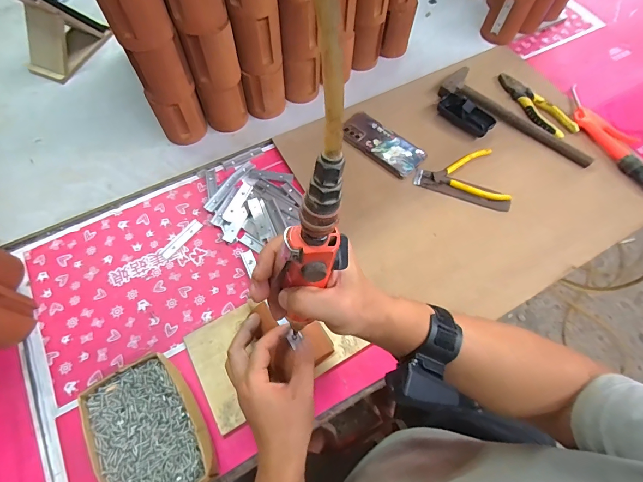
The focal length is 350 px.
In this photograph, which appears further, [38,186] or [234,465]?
[38,186]

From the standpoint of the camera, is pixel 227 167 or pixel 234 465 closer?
pixel 234 465

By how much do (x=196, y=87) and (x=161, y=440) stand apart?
0.52 metres

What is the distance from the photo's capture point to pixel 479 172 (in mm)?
633

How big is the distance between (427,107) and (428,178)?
0.534 feet

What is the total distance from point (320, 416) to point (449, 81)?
655mm

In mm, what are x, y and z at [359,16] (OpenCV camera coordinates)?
(68, -399, 616)

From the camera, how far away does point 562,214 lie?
0.58 meters

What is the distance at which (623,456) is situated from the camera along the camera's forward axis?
26.8 cm

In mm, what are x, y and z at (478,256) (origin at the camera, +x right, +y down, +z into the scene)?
(258, 26, 573)

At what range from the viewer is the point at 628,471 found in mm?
255

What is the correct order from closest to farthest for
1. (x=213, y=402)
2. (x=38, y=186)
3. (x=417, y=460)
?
1. (x=417, y=460)
2. (x=213, y=402)
3. (x=38, y=186)

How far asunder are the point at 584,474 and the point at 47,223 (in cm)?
74.2

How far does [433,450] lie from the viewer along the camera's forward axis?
41.3cm

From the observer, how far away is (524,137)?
649 mm

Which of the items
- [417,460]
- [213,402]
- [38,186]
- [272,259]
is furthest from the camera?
[38,186]

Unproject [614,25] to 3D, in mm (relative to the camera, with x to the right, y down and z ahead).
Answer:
(669, -491, 794)

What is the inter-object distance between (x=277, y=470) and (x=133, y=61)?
1.820 feet

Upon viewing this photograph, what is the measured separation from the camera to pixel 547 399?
327 millimetres

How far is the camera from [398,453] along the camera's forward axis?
1.391ft

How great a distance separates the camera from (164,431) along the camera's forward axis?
1.372ft

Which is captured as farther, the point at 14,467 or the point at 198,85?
the point at 198,85

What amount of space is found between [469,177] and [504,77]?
0.25m
